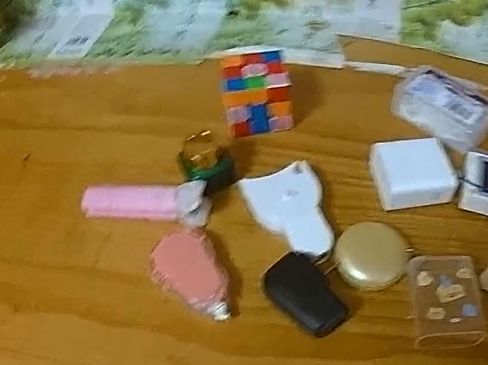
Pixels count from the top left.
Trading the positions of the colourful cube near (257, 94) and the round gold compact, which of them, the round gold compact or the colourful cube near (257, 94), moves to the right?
the colourful cube

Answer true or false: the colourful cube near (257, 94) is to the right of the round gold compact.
false

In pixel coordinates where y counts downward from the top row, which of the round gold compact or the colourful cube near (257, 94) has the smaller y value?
the colourful cube

